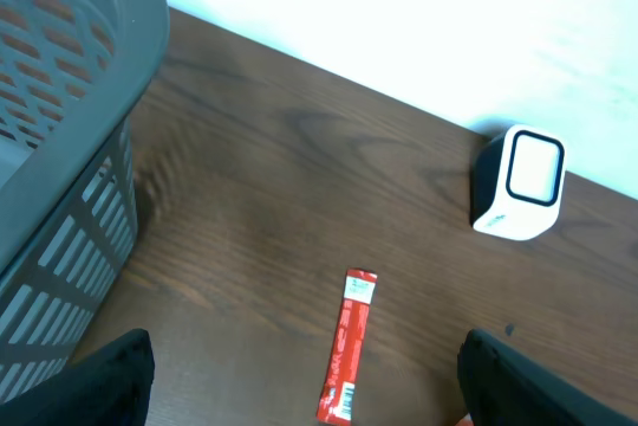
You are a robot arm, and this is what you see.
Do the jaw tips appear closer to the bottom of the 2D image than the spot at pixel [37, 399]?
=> No.
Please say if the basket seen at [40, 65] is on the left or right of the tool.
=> I'd say left.
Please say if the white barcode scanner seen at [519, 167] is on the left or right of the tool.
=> I'd say right.
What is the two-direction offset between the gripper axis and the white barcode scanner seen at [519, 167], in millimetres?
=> It's 253 mm right and 79 mm down in the gripper's frame.
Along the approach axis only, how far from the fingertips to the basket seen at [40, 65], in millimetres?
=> Still 193 mm.
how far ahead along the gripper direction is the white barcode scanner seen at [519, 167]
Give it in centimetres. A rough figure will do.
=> Roughly 36 cm ahead of the tips.
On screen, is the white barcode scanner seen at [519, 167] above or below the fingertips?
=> The white barcode scanner seen at [519, 167] appears above the fingertips in the picture.
